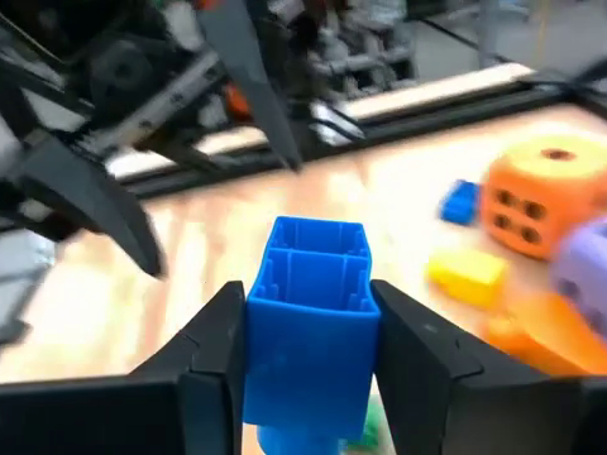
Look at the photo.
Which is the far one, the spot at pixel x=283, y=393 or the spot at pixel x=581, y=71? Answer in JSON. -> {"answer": "spot at pixel x=581, y=71"}
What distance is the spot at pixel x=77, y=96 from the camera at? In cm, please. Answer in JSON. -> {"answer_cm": 18.2}
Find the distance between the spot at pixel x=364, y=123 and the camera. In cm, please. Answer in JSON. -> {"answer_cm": 61.2}
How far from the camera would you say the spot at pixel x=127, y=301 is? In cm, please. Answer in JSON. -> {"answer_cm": 42.6}
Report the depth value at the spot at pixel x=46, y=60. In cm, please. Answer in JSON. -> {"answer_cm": 17.1}
